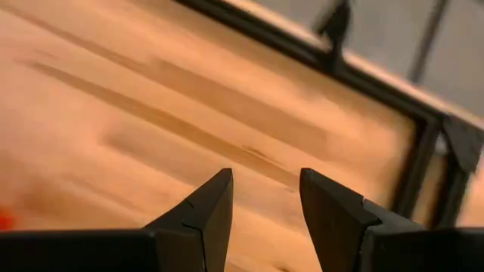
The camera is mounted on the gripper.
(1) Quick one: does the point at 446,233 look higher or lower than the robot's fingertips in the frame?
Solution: In the frame, the point at 446,233 appears lower than the robot's fingertips.
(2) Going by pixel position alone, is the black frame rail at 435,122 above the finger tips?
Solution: Yes.
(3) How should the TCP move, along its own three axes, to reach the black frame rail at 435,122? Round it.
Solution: It's 22 cm to the right, 3 cm down and 19 cm forward in the gripper's frame.
